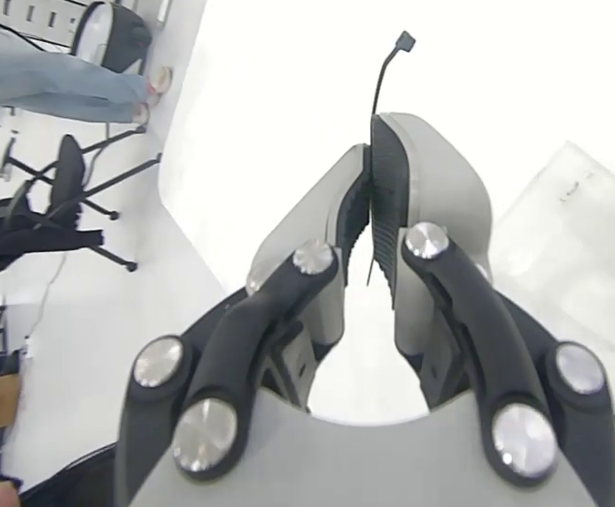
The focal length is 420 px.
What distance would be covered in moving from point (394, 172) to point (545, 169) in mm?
116

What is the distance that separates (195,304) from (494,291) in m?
2.051

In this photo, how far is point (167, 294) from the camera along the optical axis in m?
2.288

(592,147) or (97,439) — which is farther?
(97,439)

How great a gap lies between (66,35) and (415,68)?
11.961ft

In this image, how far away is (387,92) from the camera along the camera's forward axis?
254 mm

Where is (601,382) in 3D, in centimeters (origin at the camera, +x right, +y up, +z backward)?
(4.7, -2.0, -6.8)

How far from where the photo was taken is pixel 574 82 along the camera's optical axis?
0.539 ft

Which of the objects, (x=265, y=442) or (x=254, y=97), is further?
(x=254, y=97)

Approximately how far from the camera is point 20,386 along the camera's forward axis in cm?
421.2

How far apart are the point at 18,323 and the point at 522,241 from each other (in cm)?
492.3

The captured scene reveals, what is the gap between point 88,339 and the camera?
3128 millimetres

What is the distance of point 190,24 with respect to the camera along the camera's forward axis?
2166 mm

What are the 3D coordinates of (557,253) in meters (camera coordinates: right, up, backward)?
(0.113, 0.000, -0.180)

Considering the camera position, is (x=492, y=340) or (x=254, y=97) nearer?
(x=492, y=340)

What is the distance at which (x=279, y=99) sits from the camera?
0.349 metres

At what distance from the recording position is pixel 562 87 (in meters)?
0.168
